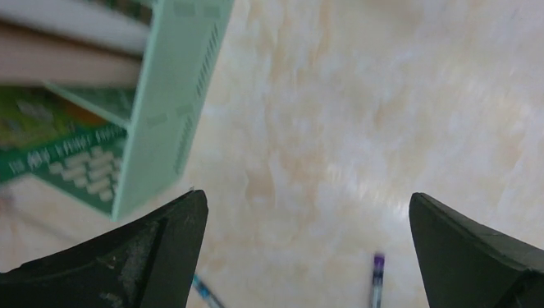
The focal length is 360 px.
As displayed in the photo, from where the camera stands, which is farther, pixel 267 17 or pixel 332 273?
pixel 332 273

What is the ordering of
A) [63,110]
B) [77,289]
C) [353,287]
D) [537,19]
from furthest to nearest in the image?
1. [353,287]
2. [63,110]
3. [537,19]
4. [77,289]

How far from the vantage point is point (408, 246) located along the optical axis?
0.984ft

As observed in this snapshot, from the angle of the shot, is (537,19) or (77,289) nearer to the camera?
(77,289)

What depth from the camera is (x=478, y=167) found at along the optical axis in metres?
0.26

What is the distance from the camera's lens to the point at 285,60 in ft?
0.93

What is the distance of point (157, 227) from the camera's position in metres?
0.11

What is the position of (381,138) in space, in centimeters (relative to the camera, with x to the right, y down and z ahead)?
(8.8, -1.2, 27.8)

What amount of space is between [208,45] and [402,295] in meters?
0.28

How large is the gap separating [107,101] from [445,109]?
24.3cm

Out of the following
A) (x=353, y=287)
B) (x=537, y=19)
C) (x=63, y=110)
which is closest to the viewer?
(x=537, y=19)

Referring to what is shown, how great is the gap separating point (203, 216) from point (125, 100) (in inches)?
5.93

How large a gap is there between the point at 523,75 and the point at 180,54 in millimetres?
238

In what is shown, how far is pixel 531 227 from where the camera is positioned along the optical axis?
259mm

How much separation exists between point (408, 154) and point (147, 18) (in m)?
0.21

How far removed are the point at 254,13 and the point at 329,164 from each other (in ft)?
0.45

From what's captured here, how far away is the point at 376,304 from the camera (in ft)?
1.05

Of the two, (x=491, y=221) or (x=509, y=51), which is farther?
(x=491, y=221)

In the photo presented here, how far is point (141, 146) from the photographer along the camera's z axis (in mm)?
262

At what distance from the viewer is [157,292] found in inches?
4.14

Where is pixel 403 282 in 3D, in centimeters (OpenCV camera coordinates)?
(12.0, 11.8, 31.2)

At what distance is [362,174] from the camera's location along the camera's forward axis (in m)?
0.29

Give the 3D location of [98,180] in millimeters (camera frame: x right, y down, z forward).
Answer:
(-135, 21, 290)
